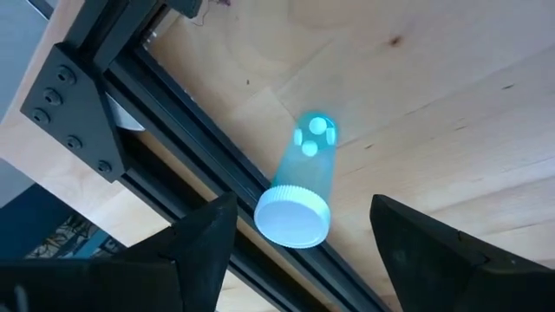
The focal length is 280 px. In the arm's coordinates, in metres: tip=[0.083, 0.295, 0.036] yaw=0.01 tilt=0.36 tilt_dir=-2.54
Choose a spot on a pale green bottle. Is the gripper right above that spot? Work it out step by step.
Pale green bottle: at (299, 185)
Going straight down, the gripper lands at: (305, 207)
Offset right in the image: about -0.001 m
Offset up in the image: about 0.016 m
Image right, in the arm's axes = (cos(yaw), sin(yaw)) = (cos(0.01), sin(0.01)) = (1.000, 0.010)
Image up, in the arm's axes = (-sin(yaw), cos(yaw)) = (-0.010, 1.000)
Move = offset right * image right + offset up * image up = -0.001 * (1.000, 0.010) + 0.016 * (-0.010, 1.000) = (-0.001, 0.016) m
Target = tip + move = (0.083, 0.295) + (-0.001, 0.016) = (0.082, 0.311) m
Distance to move = sqrt((-0.001)^2 + 0.016^2) = 0.016 m
Lined up (within 0.02 m)? 0.016 < 0.02, so yes
